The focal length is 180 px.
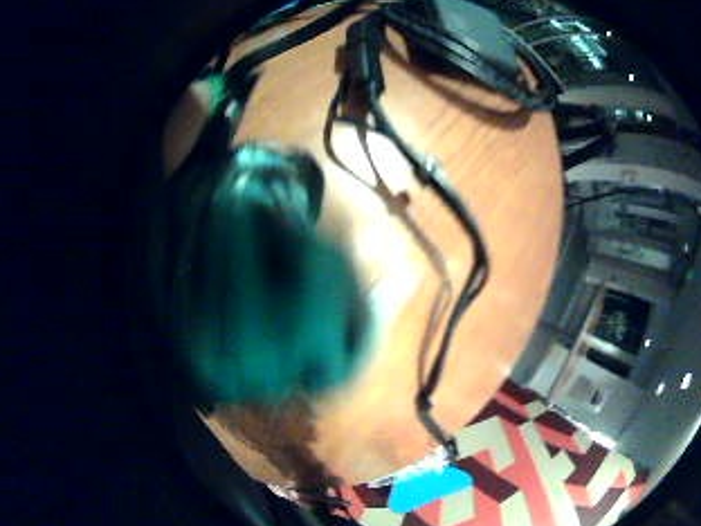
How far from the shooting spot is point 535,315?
10.1 cm

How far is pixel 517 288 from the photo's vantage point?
0.089 meters

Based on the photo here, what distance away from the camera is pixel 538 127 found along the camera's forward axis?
6.1 centimetres

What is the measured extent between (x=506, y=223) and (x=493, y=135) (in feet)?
0.181

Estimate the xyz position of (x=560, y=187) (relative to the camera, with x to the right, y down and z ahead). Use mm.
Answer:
(178, -73, 75)

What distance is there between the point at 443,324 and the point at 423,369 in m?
0.033

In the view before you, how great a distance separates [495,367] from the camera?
0.104 m

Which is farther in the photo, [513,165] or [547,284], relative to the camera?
[547,284]

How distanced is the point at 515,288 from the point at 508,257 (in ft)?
0.092

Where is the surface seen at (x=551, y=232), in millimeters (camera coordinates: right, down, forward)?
(159, -27, 83)

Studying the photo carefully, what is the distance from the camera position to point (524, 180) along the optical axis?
72mm

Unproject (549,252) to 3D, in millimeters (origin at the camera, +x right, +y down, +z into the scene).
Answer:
(160, -9, 87)

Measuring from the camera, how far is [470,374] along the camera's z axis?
0.327 feet

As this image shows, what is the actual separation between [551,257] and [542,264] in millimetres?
20

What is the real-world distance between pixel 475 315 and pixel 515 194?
8.1 centimetres

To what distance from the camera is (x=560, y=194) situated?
7.7cm

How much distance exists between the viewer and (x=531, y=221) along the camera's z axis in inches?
3.10

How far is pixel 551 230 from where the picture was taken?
0.083 metres

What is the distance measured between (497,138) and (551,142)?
9.1 cm
